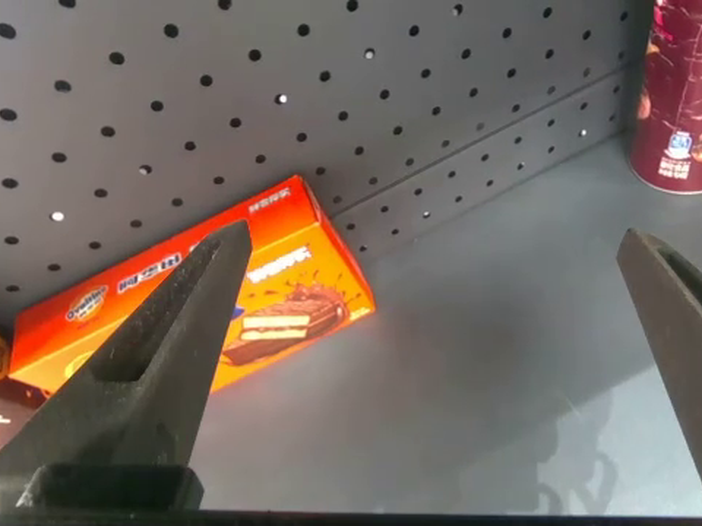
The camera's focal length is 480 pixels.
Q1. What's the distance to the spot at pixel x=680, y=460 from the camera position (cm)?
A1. It's roughly 21.7 cm from the lens.

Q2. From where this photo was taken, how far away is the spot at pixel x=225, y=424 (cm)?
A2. That's 31.0 cm.

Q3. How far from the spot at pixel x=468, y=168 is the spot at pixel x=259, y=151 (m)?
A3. Straight line: 0.137 m.

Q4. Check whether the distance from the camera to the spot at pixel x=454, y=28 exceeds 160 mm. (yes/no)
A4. yes

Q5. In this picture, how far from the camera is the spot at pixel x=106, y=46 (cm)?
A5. Estimated at 20.4 cm.

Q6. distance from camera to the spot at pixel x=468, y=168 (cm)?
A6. It's roughly 31.7 cm from the lens.

